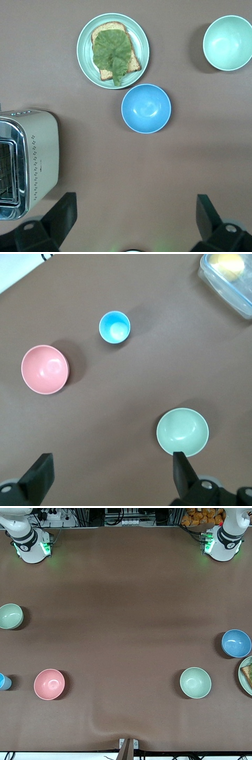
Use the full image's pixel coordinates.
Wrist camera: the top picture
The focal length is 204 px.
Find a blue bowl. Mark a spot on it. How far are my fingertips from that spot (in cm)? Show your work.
Where the fingertips would meet: pixel (137, 205), depth: about 16.4 cm
Blue bowl: pixel (229, 42), depth: about 55.7 cm
Forward = object depth - fingertip depth = 55.7 - 16.4 = 39.3 cm
Right of the fingertips: about 23.1 cm
Down from the fingertips: about -29.8 cm
Distance = sqrt(forward^2 + right^2 + down^2) = sqrt(39.3^2 + 23.1^2 + (-29.8)^2) = 54.5 cm
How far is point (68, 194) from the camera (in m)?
0.146
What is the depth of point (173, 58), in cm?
57.8
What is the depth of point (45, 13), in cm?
56.1
